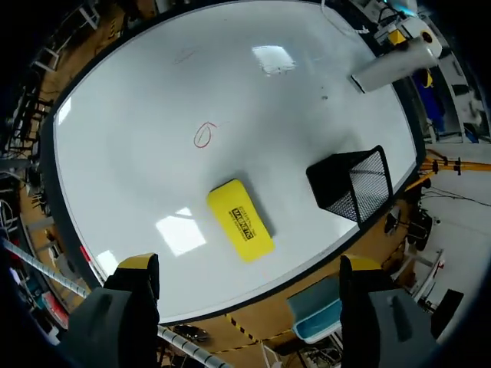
### Is a right pan the correct fix for the basket seen at column 350, row 183 being off-centre? Format: JSON
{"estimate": "yes"}

### Going by the picture, should the basket seen at column 350, row 183 be shifted right or left to make it less off-centre? Format: JSON
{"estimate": "left"}

